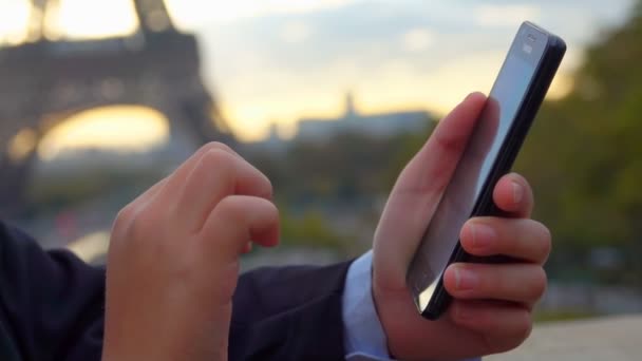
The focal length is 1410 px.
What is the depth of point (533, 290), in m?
0.564
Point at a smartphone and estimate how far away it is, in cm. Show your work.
Pixel: (485, 163)
Opposite edges: (417, 306), (546, 32)
Size in the image = √((546 - 417)² + (306 - 32)²) = 303 px
Actual size ≈ 11.8 cm
Depth = focal length · actual size / size in the image = 1410 · 11.8 / 303 = 54.9 cm
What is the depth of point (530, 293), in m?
0.564
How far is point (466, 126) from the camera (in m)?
0.589
